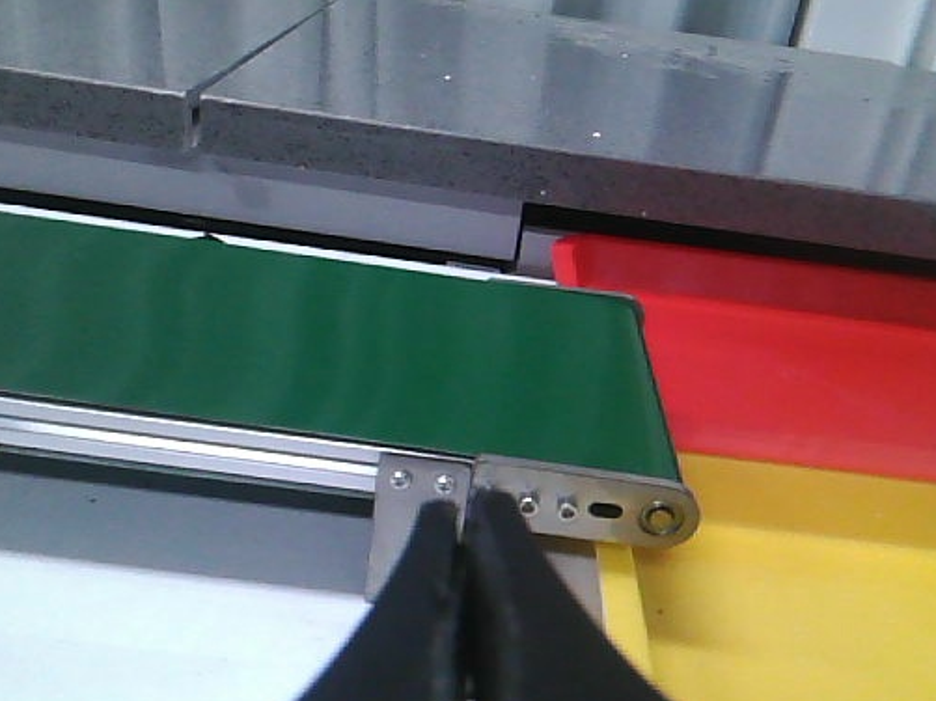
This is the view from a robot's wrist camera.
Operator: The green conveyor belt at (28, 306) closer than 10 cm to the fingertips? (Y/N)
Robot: N
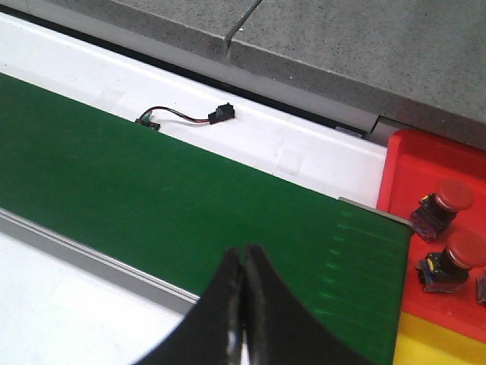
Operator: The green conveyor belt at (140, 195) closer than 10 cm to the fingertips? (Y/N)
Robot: N
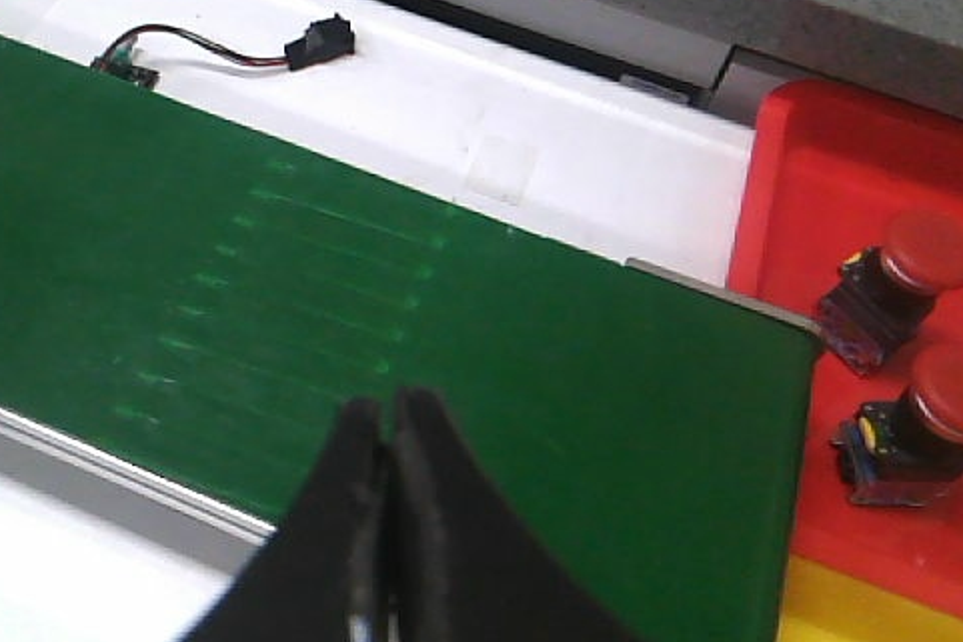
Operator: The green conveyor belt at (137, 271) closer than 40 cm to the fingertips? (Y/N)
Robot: Y
